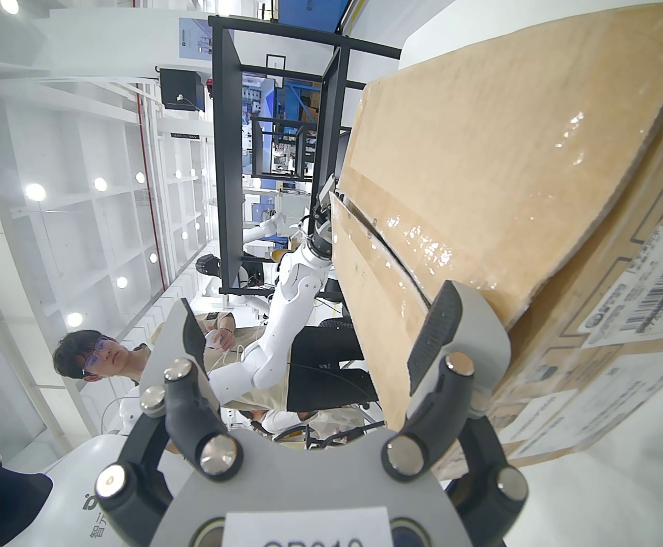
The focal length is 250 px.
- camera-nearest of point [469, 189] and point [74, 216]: point [469, 189]
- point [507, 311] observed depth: 4 inches
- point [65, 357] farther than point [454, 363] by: 28 inches
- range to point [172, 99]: 115 inches
